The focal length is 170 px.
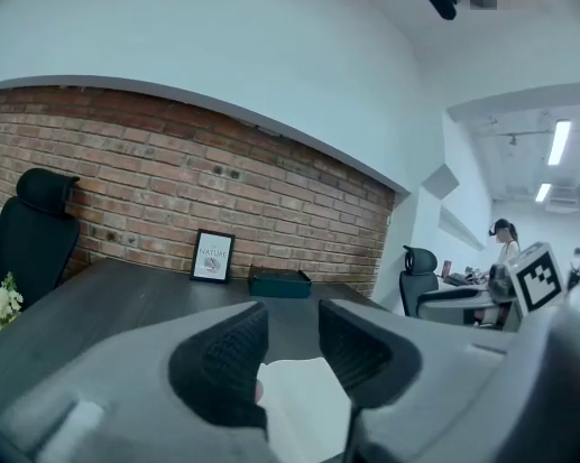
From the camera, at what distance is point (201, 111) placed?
55.9 centimetres

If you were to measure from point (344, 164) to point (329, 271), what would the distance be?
614 mm

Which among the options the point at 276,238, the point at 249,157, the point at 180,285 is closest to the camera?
the point at 180,285

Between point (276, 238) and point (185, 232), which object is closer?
point (185, 232)

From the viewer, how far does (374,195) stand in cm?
99.7

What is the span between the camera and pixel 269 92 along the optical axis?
524mm

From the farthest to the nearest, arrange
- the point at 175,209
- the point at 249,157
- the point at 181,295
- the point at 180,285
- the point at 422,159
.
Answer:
the point at 422,159
the point at 249,157
the point at 175,209
the point at 180,285
the point at 181,295

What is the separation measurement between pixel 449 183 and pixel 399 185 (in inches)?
18.07

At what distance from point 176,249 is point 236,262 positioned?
0.832ft

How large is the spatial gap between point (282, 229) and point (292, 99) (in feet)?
1.844

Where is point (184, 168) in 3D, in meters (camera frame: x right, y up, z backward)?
(-0.418, 0.242, -0.583)

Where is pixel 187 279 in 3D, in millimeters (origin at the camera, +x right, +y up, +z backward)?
(-390, -188, -589)

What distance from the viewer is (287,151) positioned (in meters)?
0.735

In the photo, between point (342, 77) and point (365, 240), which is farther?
point (365, 240)

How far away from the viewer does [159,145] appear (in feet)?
1.725

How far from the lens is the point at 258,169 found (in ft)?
2.292

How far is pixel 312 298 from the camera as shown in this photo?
70.0 cm

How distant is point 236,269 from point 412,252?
89.2 cm

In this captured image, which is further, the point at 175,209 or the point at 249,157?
the point at 249,157

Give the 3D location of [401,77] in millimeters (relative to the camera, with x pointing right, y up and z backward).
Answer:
(793, 1093, -797)

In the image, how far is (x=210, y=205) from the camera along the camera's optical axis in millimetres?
647

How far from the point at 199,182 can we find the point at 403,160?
3.686 feet

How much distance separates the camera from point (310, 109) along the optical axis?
1.958ft
